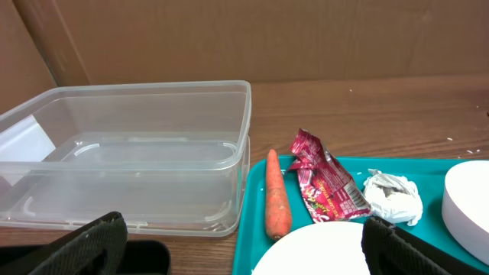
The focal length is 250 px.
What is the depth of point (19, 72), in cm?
57.2
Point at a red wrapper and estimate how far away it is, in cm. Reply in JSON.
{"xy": [335, 202], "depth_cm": 27.6}
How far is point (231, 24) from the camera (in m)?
0.546
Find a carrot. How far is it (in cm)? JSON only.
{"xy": [277, 210], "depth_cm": 25.9}
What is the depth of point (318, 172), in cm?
29.7
